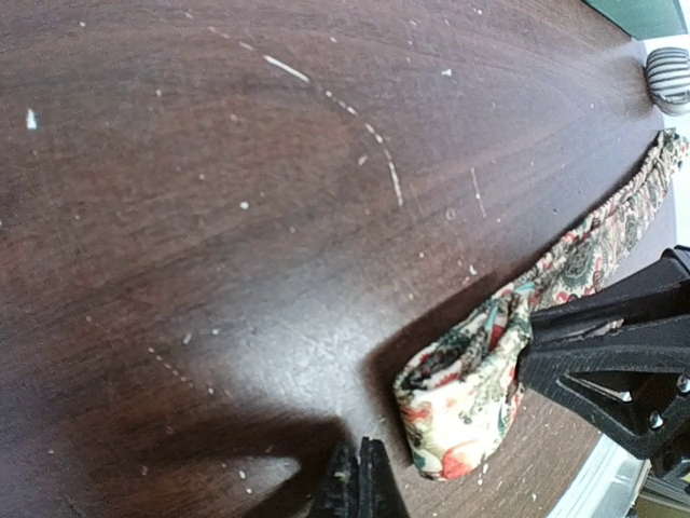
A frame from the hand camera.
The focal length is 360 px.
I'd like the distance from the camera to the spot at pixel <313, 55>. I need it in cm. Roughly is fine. 8 cm
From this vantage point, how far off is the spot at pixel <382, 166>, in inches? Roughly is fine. 4 in
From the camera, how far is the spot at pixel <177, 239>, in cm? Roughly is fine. 7 cm
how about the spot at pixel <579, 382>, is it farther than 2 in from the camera yes
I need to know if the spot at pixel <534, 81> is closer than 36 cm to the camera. yes
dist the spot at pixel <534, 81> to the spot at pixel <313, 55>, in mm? 122 mm
